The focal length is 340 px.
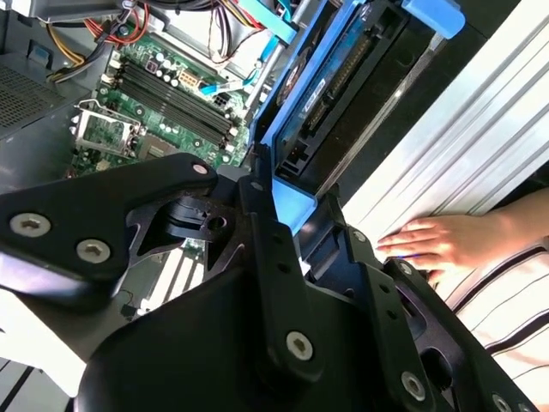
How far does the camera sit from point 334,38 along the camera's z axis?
134 mm

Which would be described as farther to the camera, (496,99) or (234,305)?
(496,99)

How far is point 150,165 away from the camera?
0.10 m

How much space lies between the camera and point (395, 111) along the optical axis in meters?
0.23

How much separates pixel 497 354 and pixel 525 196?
0.794 feet

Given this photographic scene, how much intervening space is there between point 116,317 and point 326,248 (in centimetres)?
8.2

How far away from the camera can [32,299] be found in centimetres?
6.1

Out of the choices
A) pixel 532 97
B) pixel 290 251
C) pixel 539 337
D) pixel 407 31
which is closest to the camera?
pixel 290 251

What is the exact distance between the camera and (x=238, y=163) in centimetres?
43.8

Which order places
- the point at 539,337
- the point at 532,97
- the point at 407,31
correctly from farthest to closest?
1. the point at 539,337
2. the point at 532,97
3. the point at 407,31

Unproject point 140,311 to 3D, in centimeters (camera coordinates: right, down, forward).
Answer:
(-16.0, 12.9, 40.6)

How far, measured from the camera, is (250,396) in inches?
2.25

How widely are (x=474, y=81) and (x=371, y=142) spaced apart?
0.24 metres

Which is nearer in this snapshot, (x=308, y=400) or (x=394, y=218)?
(x=308, y=400)

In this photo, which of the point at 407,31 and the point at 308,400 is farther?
the point at 407,31

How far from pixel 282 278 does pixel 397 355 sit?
0.099 ft

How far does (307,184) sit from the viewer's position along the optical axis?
146 mm

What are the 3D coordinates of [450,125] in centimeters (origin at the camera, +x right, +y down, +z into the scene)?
(21.9, -9.7, 41.6)

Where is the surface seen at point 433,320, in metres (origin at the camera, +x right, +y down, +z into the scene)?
(0.048, 0.035, 0.102)

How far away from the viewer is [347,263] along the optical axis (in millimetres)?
111

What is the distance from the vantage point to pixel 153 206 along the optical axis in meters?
0.09

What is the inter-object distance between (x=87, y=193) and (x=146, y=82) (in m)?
0.35

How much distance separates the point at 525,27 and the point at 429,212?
9.45 inches
